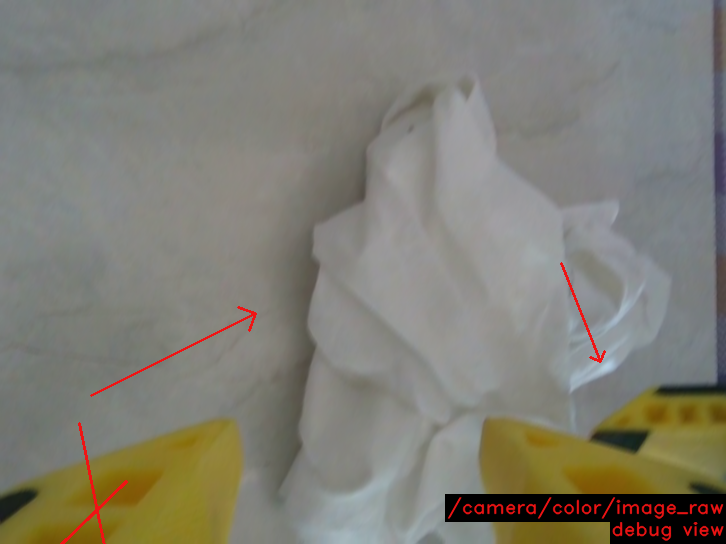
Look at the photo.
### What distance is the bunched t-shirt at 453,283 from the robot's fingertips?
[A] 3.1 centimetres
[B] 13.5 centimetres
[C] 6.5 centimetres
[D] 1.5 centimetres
B

